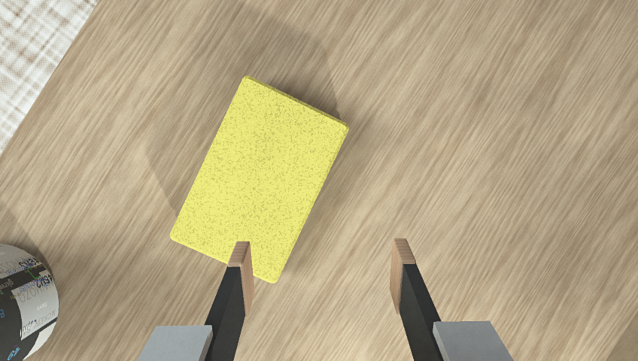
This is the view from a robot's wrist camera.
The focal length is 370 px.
Q1. Along the viewing direction, how far away is point (208,40)?
[A] 4.5 in
[B] 8.9 in
[C] 17.5 in
[D] 34.7 in
A1. B

Q2. distance camera point (160,105)
[A] 5.5 in
[B] 8.8 in
A2. B

Q3. Point (195,160) is how far from the camera?
[A] 9.0 in
[B] 4.7 in
A3. A

Q4. what depth is the sponge seen at (259,177) at
[A] 16.3 in
[B] 8.1 in
A4. B

Q5. Range to point (7,172)?
[A] 8.7 in
[B] 19.7 in
[C] 13.1 in
A5. A

